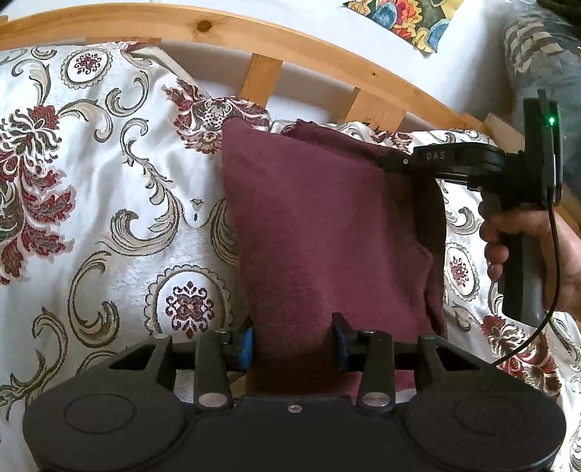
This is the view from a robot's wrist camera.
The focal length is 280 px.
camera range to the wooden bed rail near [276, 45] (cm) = 33
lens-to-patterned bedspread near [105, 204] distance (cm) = 20
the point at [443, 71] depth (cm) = 48
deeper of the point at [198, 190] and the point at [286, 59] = point at [286, 59]
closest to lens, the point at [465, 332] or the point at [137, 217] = point at [137, 217]
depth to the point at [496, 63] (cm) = 46
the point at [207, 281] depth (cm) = 20
